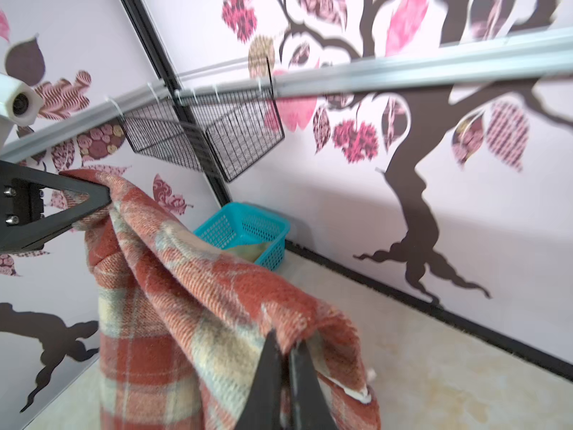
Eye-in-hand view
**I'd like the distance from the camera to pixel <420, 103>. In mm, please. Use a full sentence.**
From the viewpoint of this photo, pixel <420, 103> is 321mm away.

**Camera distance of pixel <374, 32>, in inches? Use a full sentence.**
Along the camera's viewing axis, pixel <374, 32> is 11.7in out.

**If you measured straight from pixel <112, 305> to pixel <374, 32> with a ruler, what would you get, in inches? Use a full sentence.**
Measured in 3D, the distance from pixel <112, 305> to pixel <374, 32> is 15.7in.

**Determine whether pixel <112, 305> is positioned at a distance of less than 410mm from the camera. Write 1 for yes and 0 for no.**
1

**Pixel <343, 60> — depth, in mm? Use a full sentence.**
The camera sees pixel <343, 60> at a depth of 336mm.

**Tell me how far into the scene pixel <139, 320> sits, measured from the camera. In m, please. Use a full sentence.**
From the viewpoint of this photo, pixel <139, 320> is 0.221m away.

